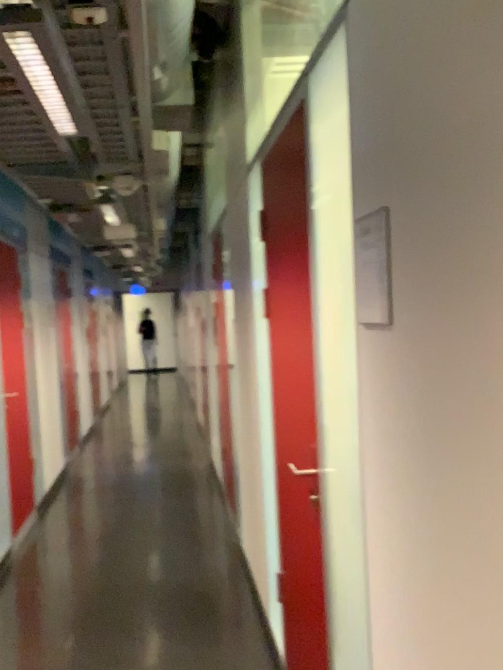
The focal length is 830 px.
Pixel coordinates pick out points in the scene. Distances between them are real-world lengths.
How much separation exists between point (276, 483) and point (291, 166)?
3.96 ft

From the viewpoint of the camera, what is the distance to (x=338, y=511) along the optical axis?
2.02 meters

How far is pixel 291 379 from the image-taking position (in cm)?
301

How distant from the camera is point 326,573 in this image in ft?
6.98

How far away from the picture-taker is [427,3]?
128 cm

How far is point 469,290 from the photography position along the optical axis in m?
1.13

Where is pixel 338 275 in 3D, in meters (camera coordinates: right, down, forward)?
(0.19, -0.13, 1.89)

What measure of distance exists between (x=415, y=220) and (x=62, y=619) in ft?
11.3

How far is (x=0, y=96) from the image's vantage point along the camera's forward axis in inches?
110

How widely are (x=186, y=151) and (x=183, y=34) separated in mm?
1149

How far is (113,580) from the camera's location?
4.73 meters

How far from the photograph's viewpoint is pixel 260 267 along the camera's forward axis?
9.25ft

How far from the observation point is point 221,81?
4.01 m

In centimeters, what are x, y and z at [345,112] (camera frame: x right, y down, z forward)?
(20, -47, 179)

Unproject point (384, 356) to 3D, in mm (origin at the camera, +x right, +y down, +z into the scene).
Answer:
(252, 41, 1601)
